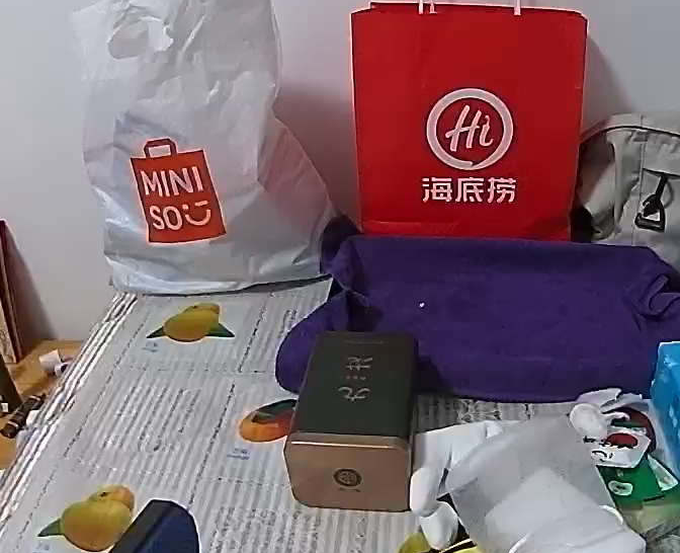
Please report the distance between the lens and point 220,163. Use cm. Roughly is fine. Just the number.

55

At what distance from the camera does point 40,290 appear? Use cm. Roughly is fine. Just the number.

90

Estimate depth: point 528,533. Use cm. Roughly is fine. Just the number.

30

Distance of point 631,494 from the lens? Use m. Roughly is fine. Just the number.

0.34

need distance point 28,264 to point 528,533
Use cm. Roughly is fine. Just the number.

84

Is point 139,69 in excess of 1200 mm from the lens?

Nope.

